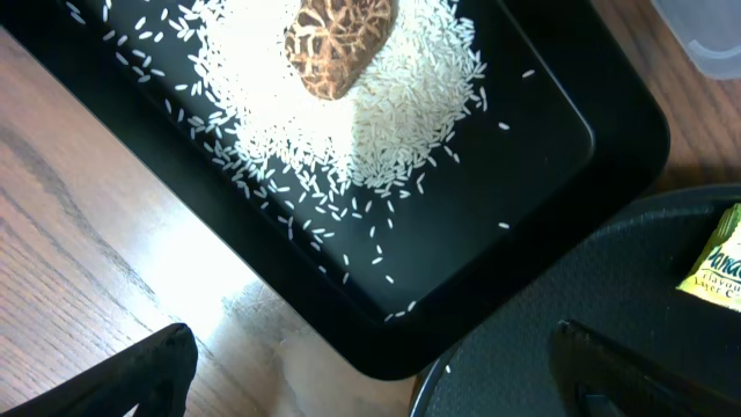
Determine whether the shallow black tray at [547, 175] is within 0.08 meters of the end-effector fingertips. No.
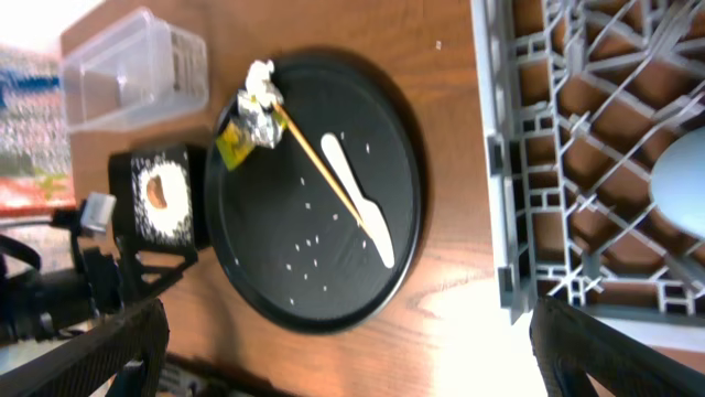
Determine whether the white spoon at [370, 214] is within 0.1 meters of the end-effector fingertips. No.
